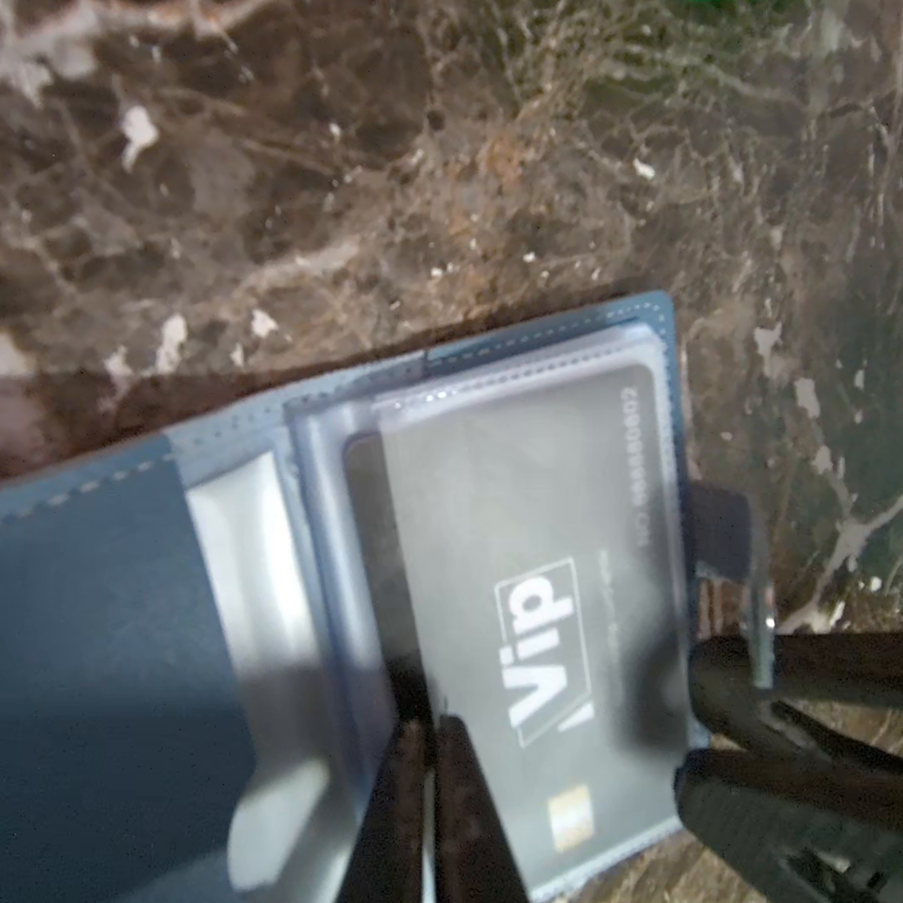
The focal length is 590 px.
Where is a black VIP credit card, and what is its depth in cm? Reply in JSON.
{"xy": [507, 496], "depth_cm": 9.5}
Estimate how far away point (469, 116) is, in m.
0.098
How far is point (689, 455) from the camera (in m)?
0.136
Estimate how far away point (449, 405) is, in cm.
8.9
